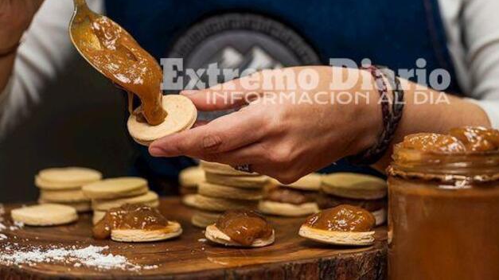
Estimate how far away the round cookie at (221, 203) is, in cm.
107.6
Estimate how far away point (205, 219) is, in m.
1.058
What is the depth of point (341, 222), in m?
0.966
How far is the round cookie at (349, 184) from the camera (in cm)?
106.5
